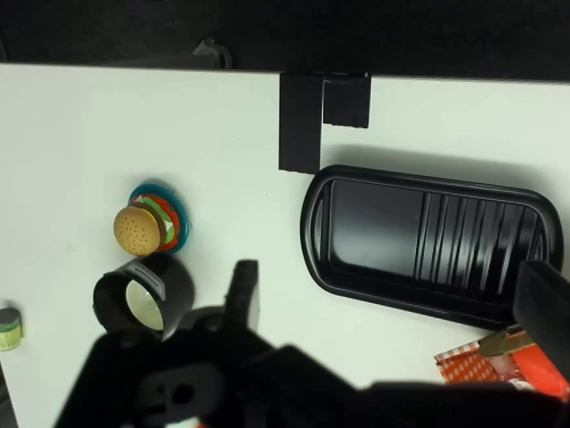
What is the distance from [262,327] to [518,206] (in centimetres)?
36.0

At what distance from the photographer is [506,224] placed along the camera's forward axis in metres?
0.468

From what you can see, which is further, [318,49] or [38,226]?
[318,49]

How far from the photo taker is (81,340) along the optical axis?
2.703 feet

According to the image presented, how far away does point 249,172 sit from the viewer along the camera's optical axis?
576 millimetres

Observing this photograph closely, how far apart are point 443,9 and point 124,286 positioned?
1.000 m

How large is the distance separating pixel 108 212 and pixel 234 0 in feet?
3.025

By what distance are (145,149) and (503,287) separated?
0.456 metres

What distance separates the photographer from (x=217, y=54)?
1.359m

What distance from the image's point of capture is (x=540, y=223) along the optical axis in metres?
0.440

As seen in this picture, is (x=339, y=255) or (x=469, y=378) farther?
(x=339, y=255)

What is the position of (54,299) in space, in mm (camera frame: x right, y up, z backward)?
(-387, -144, -814)

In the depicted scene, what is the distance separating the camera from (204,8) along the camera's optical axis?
1.419 metres

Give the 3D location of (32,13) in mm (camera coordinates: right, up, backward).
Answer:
(-876, 698, -1685)

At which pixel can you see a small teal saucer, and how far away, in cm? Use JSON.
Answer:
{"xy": [157, 188], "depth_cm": 62.2}

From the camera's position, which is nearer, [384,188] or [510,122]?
[510,122]

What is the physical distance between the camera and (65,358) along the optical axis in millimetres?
862

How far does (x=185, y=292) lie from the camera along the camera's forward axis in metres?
0.647
